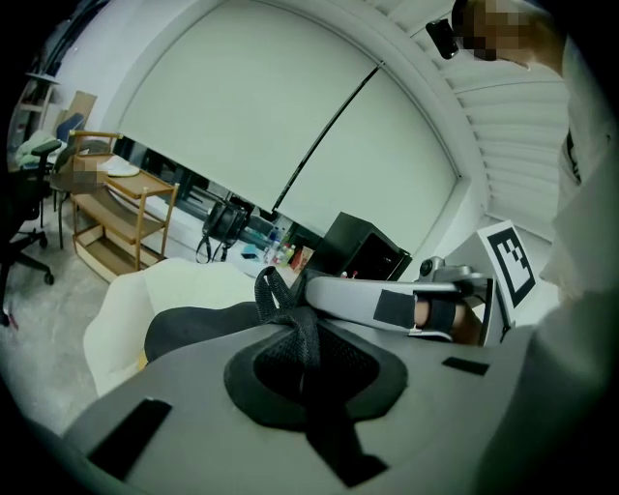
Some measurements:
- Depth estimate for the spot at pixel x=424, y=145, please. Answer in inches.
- Its depth is about 42.9 inches.
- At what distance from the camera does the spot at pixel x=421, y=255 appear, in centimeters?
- It's roughly 153.4 centimeters from the lens.
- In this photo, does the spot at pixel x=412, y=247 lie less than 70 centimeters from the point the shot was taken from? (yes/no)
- No.
